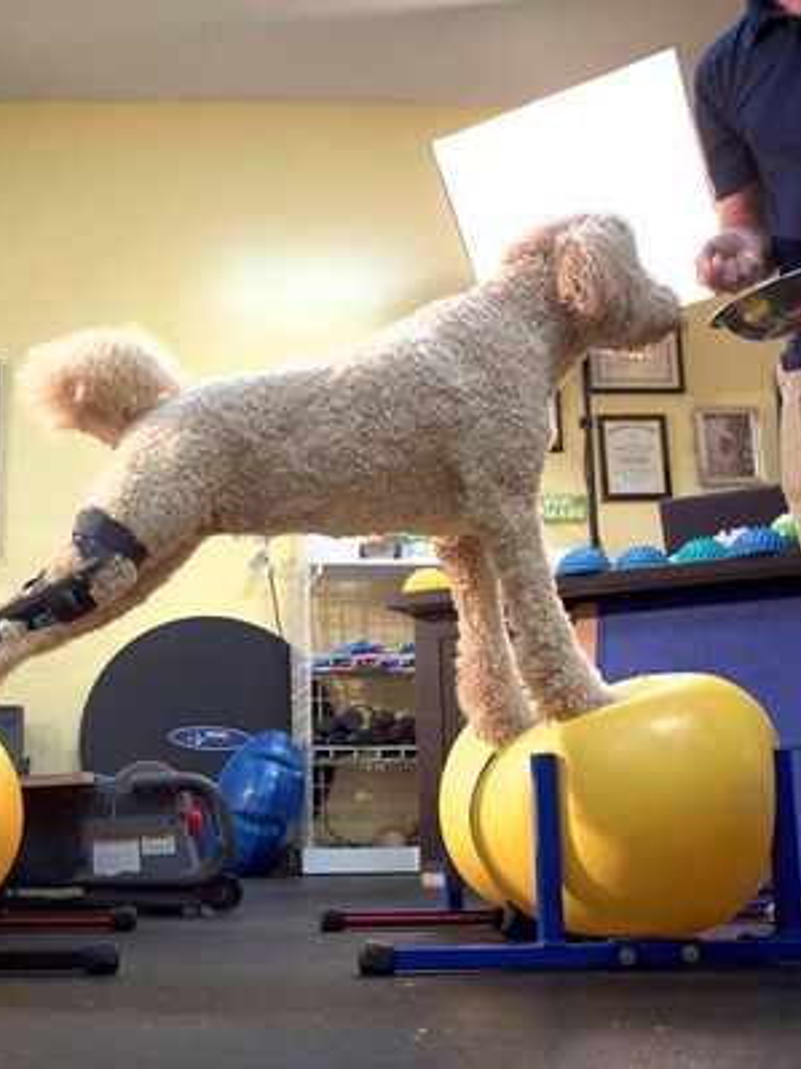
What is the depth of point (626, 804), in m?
1.196
